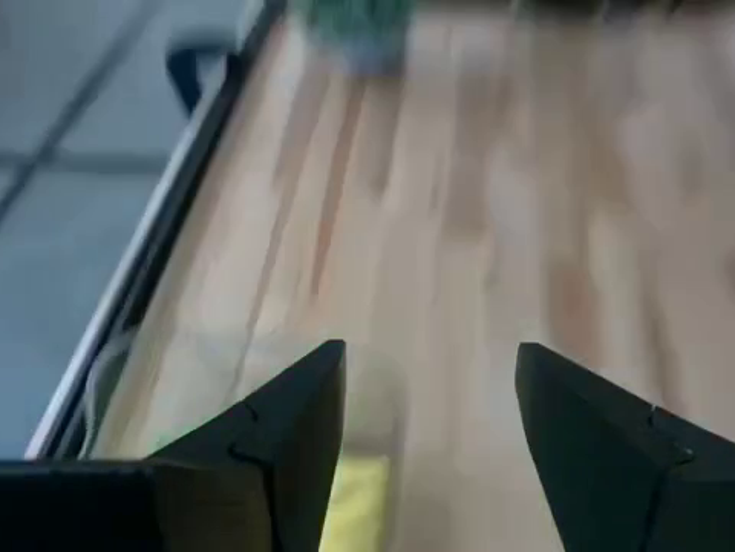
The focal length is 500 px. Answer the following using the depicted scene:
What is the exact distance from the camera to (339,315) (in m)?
0.36

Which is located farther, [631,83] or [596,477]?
[631,83]

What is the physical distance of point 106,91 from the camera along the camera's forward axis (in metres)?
2.16

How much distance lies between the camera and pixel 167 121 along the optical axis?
2.02 metres

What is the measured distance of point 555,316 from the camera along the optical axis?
1.115 feet

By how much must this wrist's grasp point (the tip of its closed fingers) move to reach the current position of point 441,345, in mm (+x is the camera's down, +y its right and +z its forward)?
(28, 35, 230)

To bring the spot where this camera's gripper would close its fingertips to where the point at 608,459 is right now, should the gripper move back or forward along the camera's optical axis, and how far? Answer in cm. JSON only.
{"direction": "back", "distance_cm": 4.0}

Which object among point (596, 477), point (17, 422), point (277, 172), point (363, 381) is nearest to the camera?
point (596, 477)

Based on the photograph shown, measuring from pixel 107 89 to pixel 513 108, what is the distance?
7.203 feet

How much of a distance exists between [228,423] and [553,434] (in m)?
0.06

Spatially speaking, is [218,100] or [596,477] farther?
[218,100]

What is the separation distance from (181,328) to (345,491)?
17.0 centimetres

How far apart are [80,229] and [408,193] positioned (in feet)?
5.51

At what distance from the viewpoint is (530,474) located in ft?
0.94

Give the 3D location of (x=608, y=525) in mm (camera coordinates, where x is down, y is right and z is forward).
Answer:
(36, 35, 69)

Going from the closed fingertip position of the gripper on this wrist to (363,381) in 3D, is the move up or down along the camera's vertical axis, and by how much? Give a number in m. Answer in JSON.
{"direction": "down", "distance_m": 0.050}

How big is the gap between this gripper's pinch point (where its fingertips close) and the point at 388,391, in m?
0.22

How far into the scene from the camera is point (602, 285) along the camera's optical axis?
348mm

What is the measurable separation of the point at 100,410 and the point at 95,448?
26 millimetres

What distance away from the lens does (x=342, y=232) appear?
40.4 centimetres

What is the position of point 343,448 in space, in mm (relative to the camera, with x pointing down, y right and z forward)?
(107, -14, 309)

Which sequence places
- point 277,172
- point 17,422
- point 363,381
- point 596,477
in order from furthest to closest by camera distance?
1. point 17,422
2. point 277,172
3. point 363,381
4. point 596,477

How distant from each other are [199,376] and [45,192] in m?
1.88

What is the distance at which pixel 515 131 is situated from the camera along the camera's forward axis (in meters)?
0.45

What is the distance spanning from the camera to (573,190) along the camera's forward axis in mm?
401

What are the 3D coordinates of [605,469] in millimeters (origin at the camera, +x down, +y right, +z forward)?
(28, 35, 70)

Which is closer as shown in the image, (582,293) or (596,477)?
(596,477)
